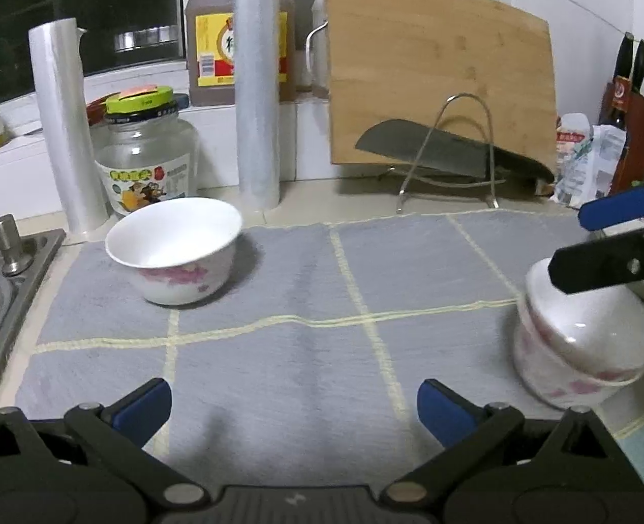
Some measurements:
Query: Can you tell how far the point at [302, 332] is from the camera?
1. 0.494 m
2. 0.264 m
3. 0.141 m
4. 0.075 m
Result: 2
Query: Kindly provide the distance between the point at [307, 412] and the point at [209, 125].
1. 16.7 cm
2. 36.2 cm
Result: 2
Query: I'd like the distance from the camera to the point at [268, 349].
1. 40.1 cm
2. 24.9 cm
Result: 2
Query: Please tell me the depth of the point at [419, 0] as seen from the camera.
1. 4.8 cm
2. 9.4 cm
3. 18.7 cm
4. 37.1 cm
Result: 4
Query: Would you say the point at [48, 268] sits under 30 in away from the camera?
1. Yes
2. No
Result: 1
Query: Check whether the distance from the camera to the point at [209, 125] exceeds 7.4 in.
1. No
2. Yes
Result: 2
